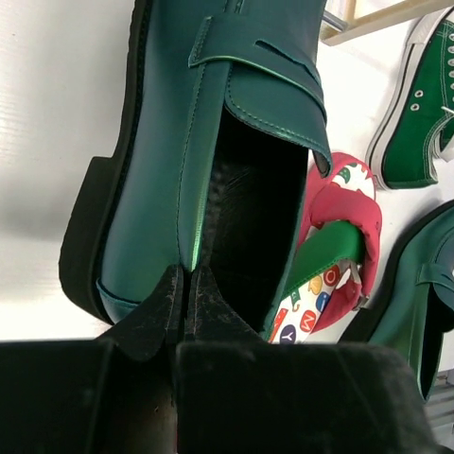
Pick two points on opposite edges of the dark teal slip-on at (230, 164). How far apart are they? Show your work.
Physical size ≈ 10.3 cm
Edge pixels: (120, 132), (304, 187)
Apparent size = sqrt((304 - 120)^2 + (187 - 132)^2) = 192 px
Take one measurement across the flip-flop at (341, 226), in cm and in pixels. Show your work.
Physical size ≈ 19.2 cm
Edge pixels: (310, 333), (361, 162)
Apparent size = sqrt((361 - 310)^2 + (333 - 162)^2) = 178 px
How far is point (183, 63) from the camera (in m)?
0.158
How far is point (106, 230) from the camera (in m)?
0.172
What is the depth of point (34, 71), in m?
0.256
